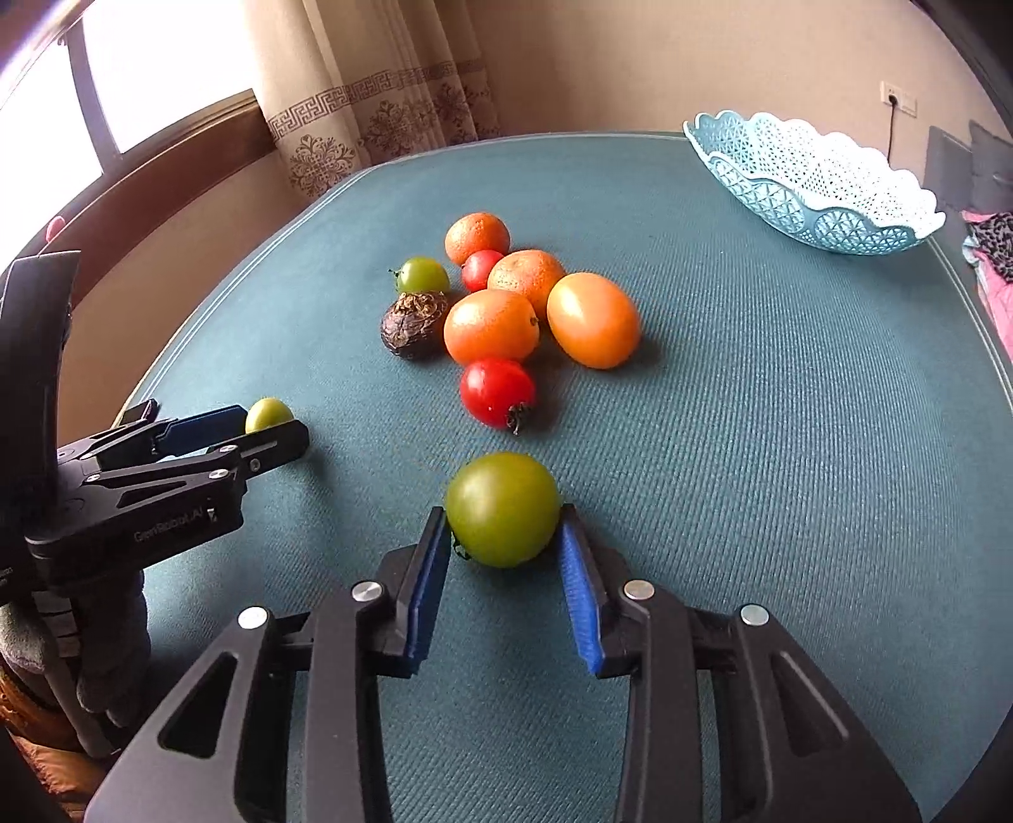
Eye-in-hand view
With the larger green tomato seen at 503,506 as the reference, is the small green tomato seen at 422,275 down or up on screen?
[A] up
[B] down
Answer: [A] up
Is the larger green tomato seen at 503,506 more than 1.7 centimetres wide from edge to edge?
[A] No
[B] Yes
Answer: [B] Yes
What is the camera-frame offset (left/right, up/down, forward/back) of the larger green tomato seen at 503,506 relative to the dark wrinkled fruit seen at 415,319?
[A] left: 4 centimetres / down: 7 centimetres / back: 8 centimetres
[B] right: 4 centimetres / up: 7 centimetres / back: 8 centimetres
[C] left: 4 centimetres / up: 7 centimetres / back: 8 centimetres
[D] right: 4 centimetres / down: 7 centimetres / back: 8 centimetres
Answer: [D] right: 4 centimetres / down: 7 centimetres / back: 8 centimetres
Is the gripper opening of 1.2 centimetres too narrow to fit around the red tomato seen at 497,393?
[A] No
[B] Yes
Answer: [B] Yes
To end up at the larger green tomato seen at 503,506, does the small green tomato seen at 422,275 have to move farther from the camera or closer to it?
[A] farther
[B] closer
Answer: [B] closer
